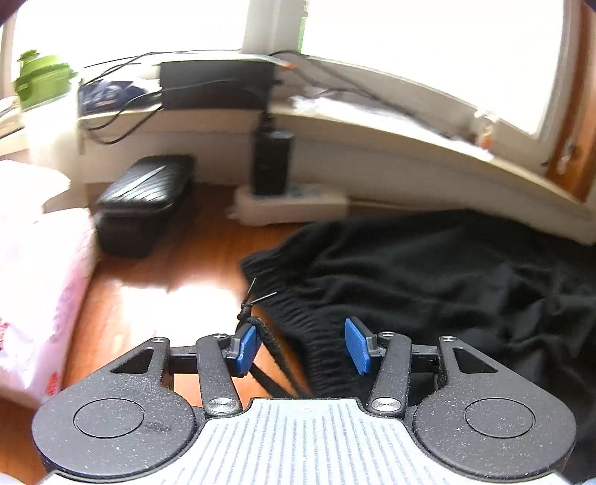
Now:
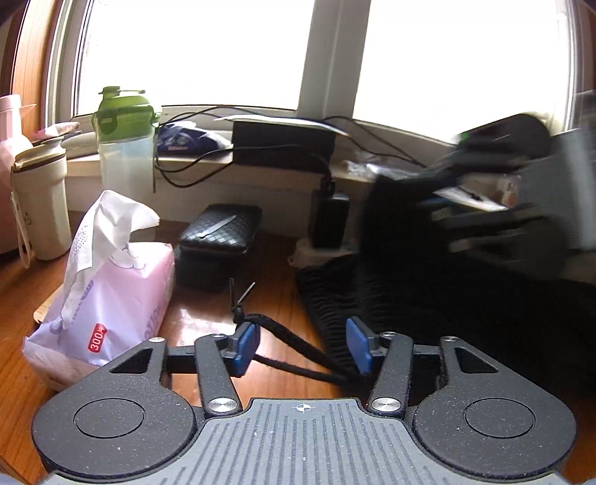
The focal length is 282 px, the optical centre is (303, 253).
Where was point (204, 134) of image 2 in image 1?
[131, 84]
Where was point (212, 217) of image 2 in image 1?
[137, 171]
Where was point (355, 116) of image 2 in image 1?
[304, 51]
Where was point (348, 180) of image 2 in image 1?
[292, 116]
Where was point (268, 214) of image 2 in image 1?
[205, 162]
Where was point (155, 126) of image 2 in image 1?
[76, 82]
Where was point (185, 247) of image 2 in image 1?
[107, 210]
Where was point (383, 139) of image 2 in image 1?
[337, 74]
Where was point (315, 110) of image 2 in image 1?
[261, 45]
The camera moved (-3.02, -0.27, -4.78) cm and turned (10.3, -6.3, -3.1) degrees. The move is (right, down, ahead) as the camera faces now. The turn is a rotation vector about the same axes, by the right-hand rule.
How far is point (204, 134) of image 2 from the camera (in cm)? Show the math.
Match in image 1: (131, 84)
Lens distortion: too large to triangulate
Depth by eye ≈ 35.5 cm
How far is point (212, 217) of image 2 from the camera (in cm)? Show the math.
Match in image 1: (137, 171)
Lens distortion: too large to triangulate
Depth by eye ≈ 32.0 cm
